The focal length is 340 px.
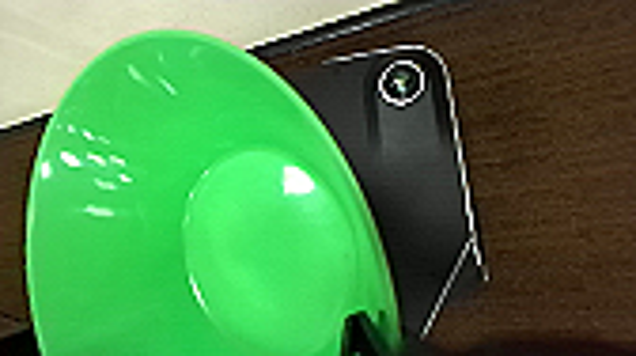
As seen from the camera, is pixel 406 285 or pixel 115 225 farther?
pixel 406 285

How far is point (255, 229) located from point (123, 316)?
83mm

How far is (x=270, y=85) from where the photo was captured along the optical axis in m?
0.12

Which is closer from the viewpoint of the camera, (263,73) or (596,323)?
(263,73)

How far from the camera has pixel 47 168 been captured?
0.17m

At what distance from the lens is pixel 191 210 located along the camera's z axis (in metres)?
0.20

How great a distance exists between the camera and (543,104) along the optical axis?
54.8 cm

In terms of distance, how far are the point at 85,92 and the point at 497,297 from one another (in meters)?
0.64

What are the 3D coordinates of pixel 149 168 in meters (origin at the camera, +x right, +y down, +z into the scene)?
(-0.091, -0.005, 0.186)

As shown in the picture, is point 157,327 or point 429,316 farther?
point 429,316

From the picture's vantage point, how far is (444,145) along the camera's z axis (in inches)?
16.56

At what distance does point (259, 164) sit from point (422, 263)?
0.29 meters

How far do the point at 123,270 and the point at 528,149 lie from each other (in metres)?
0.54

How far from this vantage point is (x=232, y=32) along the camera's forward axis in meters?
0.81

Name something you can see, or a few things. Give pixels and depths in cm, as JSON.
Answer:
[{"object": "green bowl", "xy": [198, 213], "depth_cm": 19.2}]

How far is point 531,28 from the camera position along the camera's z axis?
59.2cm

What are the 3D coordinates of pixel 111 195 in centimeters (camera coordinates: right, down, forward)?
(-11.0, 0.9, 18.3)

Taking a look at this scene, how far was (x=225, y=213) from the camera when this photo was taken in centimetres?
18.6
